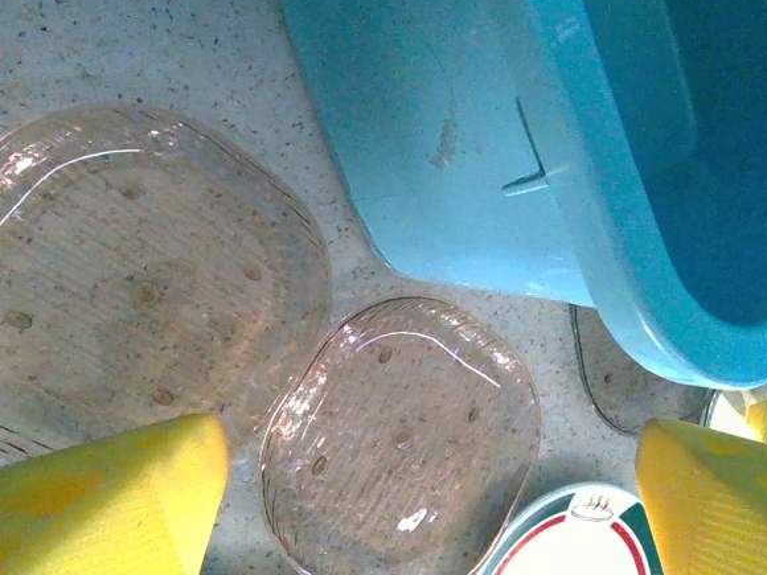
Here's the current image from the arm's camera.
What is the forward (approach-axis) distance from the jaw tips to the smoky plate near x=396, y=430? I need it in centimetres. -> The remaining forward travel before the fingers are even with the smoky plate near x=396, y=430 is 13.3 cm.
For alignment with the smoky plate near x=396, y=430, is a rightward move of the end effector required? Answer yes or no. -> No
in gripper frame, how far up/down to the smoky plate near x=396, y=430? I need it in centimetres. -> For the arm to point straight at the smoky plate near x=396, y=430, its up/down shift in the gripper's own frame is 13.2 cm down.
